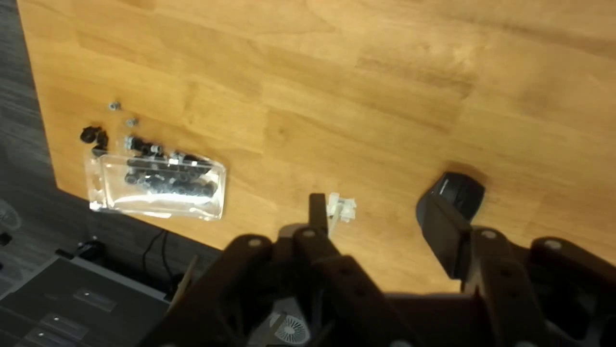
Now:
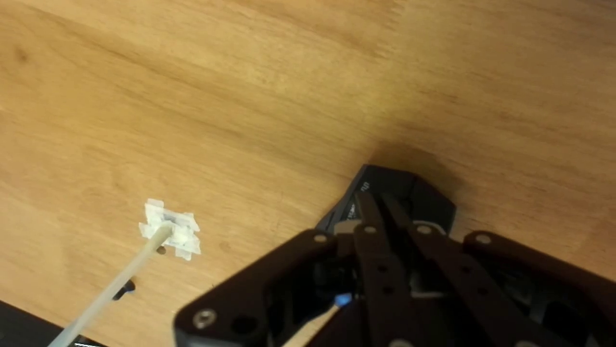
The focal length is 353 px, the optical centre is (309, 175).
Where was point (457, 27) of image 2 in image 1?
[481, 123]
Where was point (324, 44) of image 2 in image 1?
[426, 128]
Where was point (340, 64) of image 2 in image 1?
[432, 135]
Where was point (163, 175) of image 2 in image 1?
[341, 181]
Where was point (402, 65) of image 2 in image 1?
[459, 136]
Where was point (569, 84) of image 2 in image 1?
[526, 143]
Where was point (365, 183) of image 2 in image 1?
[447, 179]
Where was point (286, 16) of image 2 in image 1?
[410, 117]
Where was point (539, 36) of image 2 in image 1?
[513, 126]
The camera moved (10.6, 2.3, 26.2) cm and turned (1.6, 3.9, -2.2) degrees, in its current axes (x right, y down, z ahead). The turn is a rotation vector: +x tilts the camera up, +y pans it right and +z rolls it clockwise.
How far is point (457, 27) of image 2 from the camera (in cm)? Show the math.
Match in image 1: (481, 123)
Lens distortion: small
Without the rotation = (481, 123) rotated by (-1.6, -3.9, 2.2) degrees = (453, 140)
Shift in y = 140 - 27 = 113 px
Pixels from centre = 140 - 175 = -35 px
Depth = (focal length * move down - pixels from centre * move ahead) / shift = (353 * 2.3 - (-35) * 26.2) / 113 = (811.9 - (-917)) / 113 = 1728.9 / 113 = 15.3 cm
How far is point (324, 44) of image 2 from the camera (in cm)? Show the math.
Match in image 1: (426, 128)
Lens distortion: small
Without the rotation = (426, 128) rotated by (-1.6, -3.9, 2.2) degrees = (401, 143)
Shift in y = 143 - 44 = 99 px
Pixels from centre = 143 - 175 = -32 px
Depth = (focal length * move down - pixels from centre * move ahead) / shift = (353 * 2.3 - (-32) * 26.2) / 99 = (811.9 - (-838.4)) / 99 = 1650.3 / 99 = 16.7 cm
